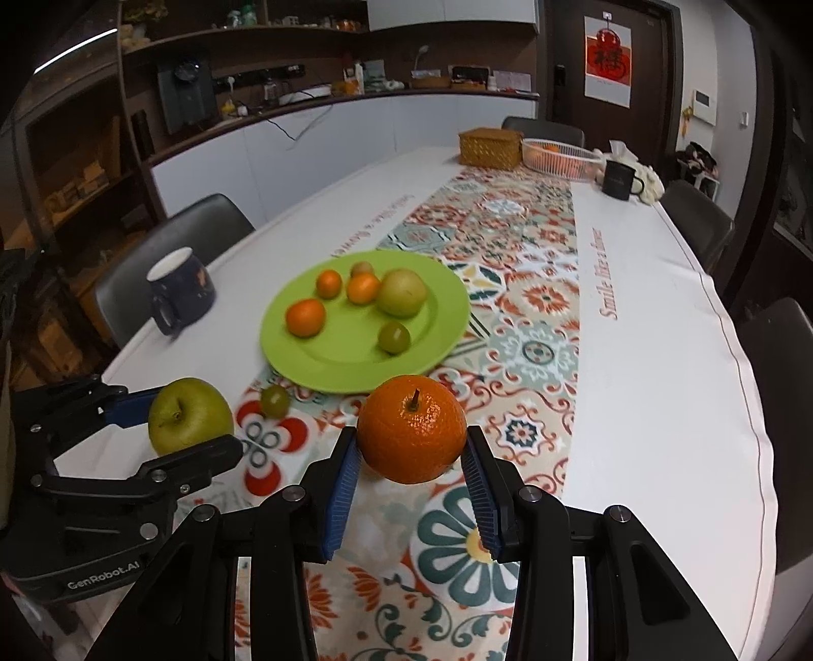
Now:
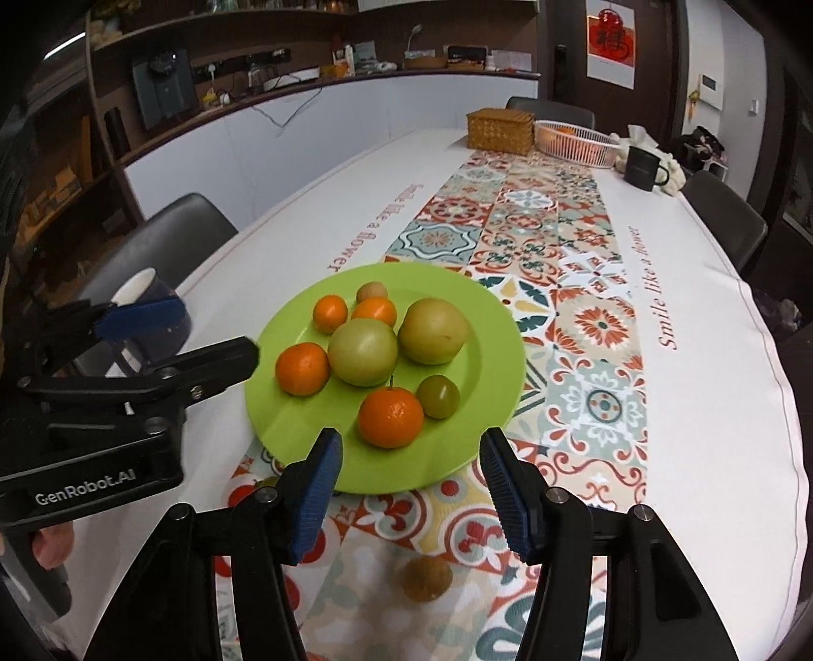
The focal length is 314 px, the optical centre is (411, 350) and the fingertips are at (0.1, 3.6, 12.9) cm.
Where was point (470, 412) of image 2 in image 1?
[421, 349]
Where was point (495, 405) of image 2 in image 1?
[441, 342]
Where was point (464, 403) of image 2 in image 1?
[417, 343]
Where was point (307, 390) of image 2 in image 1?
[307, 332]
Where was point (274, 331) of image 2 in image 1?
[285, 295]
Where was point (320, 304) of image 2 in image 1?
[321, 276]
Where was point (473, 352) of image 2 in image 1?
[433, 310]
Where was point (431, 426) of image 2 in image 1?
[387, 358]
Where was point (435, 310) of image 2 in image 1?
[402, 275]
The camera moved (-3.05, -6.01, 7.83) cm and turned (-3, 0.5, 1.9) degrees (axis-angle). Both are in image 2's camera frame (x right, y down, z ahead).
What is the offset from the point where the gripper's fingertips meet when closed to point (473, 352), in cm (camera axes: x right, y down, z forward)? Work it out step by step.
In image 1: (433, 310)
Lens distortion: small
Without the rotation = (433, 310) rotated by (3, -0.5, -1.9) degrees = (429, 293)
Disparity in y = 293 - 352 = -59 px
Pixels from centre = 293 - 350 = -57 px
Depth = (focal length × move down - pixels from centre × move ahead) / disparity = (314 × (-6.01) - (-57) × 7.83) / (-59) = (-1887.14 - (-446.31)) / (-59) = -1440.83 / (-59) = 24.4 cm
Right of the camera = (x - centre x) × depth / focal length = (473 - 411) × 24.4 / 314 = 4.8 cm
Down from the camera = (y - centre y) × depth / focal length = (352 - 350) × 24.4 / 314 = 0.2 cm
Offset = (right, down, depth) - fingertips = (4.8, 0.2, 24.4) - (0.1, 3.6, 12.9) = (4.7, -3.4, 11.5) cm
Between the fingers? no
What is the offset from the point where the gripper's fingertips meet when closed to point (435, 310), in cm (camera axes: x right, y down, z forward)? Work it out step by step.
In image 1: (402, 275)
Lens distortion: small
Without the rotation = (402, 275) rotated by (3, -0.5, -1.9) degrees = (396, 258)
Disparity in y = 258 - 310 = -52 px
Pixels from centre = 258 - 350 = -92 px
Depth = (focal length × move down - pixels from centre × move ahead) / disparity = (314 × (-6.01) - (-92) × 7.83) / (-52) = (-1887.14 - (-720.36)) / (-52) = -1166.78 / (-52) = 22.4 cm
Right of the camera = (x - centre x) × depth / focal length = (435 - 411) × 22.4 / 314 = 1.7 cm
Down from the camera = (y - centre y) × depth / focal length = (310 - 350) × 22.4 / 314 = -2.9 cm
Offset = (right, down, depth) - fingertips = (1.7, -2.9, 22.4) - (0.1, 3.6, 12.9) = (1.6, -6.5, 9.5) cm
Between the fingers? no
